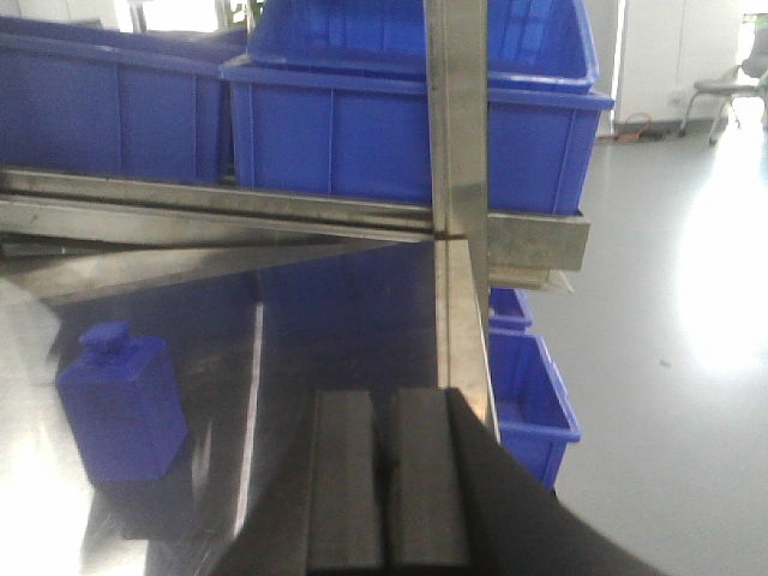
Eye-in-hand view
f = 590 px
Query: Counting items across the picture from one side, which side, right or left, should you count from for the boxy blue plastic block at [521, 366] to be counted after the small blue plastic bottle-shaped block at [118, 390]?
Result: left
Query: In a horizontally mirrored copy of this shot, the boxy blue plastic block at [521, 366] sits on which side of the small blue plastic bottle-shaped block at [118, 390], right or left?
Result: left
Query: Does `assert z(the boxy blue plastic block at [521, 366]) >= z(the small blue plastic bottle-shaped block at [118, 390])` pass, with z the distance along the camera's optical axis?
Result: yes
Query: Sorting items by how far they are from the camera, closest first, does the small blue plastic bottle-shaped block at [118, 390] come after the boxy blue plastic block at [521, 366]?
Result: no
